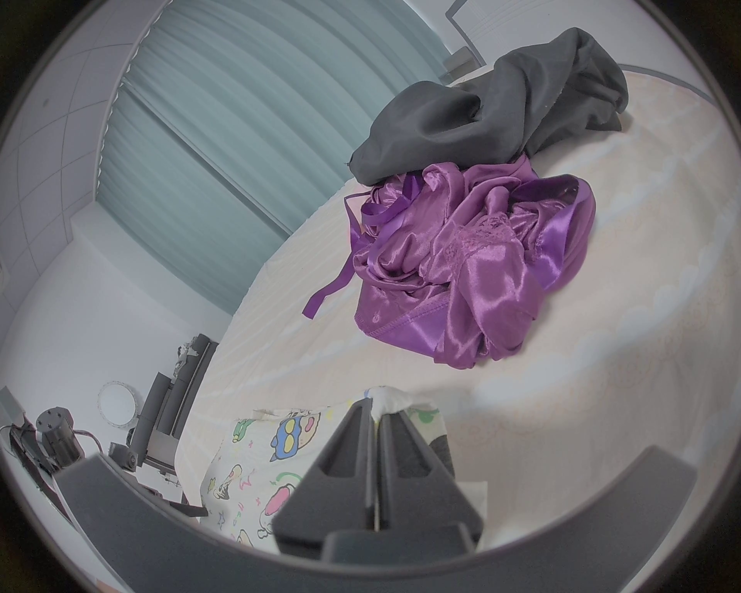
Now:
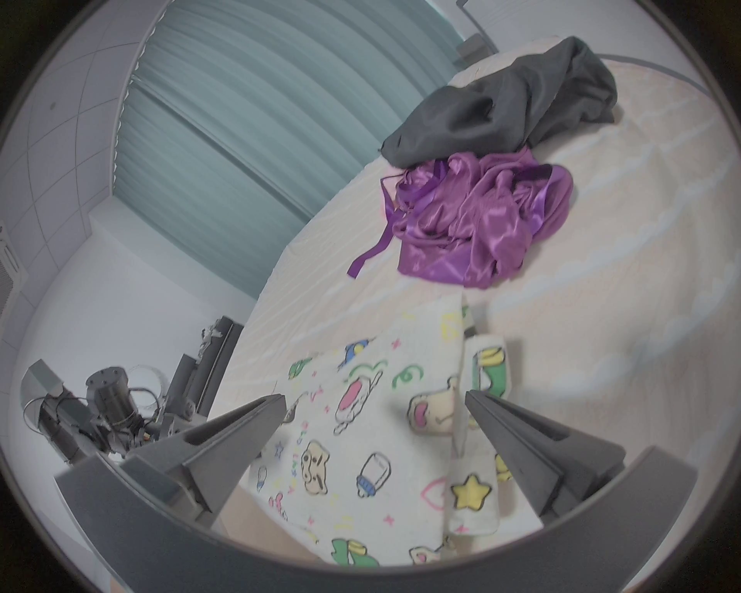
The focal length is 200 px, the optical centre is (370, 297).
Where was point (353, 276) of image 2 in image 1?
[310, 316]
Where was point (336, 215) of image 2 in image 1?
[310, 235]
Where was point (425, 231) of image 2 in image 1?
[387, 269]
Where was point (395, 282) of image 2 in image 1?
[351, 334]
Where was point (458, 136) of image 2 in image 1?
[435, 140]
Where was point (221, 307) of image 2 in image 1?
[198, 325]
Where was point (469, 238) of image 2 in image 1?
[446, 285]
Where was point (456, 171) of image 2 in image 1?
[433, 188]
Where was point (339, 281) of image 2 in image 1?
[297, 319]
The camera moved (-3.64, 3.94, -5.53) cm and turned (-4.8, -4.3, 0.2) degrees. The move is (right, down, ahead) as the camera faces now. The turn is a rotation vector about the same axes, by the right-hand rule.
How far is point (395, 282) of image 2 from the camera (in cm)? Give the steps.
Same point in image 1: (351, 334)
Lens distortion: small
Without the rotation = (351, 334) rotated by (4.8, 4.3, -0.2) degrees = (366, 317)
Shift in y = 317 − 282 = 35 px
Pixels from centre = 317 − 297 = 20 px
Depth = (focal length × move down − pixels from centre × move ahead) ÷ shift = (200 × 3.94 − 20 × (-5.53)) ÷ 35 = (788 − (-110.6)) ÷ 35 = 898.6 ÷ 35 = 25.7 cm
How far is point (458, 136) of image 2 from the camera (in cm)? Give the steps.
Same point in image 1: (435, 140)
Lens distortion: too large to triangulate
Depth by eye ≈ 17.3 cm
